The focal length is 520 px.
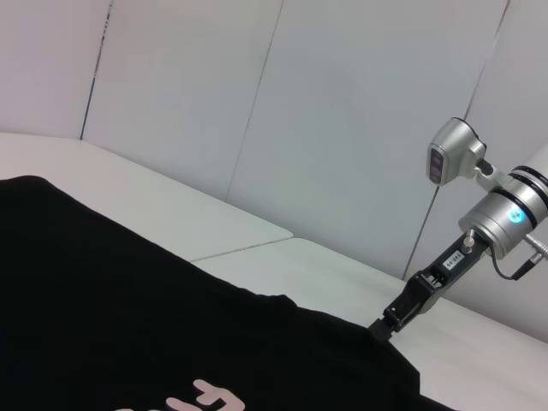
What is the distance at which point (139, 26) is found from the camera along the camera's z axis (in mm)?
1023

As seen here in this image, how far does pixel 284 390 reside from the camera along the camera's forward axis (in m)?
0.418

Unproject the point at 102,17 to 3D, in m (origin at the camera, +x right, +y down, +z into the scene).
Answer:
(-0.325, -0.375, 1.034)

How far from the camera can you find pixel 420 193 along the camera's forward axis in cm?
82.9

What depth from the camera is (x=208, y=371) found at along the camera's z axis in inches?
16.32

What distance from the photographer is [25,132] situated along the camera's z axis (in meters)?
1.011

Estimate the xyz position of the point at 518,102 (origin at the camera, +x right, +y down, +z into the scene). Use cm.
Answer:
(36.1, -15.3, 76.2)

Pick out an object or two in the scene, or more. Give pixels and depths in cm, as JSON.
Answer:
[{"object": "pale panelled wall", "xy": [342, 128], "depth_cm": 87.5}]

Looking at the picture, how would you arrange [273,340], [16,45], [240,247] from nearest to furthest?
[273,340] → [240,247] → [16,45]

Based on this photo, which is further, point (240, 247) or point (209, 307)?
point (240, 247)

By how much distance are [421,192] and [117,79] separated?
635 mm

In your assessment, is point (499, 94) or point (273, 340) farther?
point (499, 94)

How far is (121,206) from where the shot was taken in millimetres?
761

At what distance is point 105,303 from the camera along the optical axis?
0.472 m

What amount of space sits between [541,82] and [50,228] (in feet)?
2.237

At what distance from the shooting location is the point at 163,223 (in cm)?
74.6

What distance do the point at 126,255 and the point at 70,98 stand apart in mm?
587

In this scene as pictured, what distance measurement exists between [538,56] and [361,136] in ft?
0.897
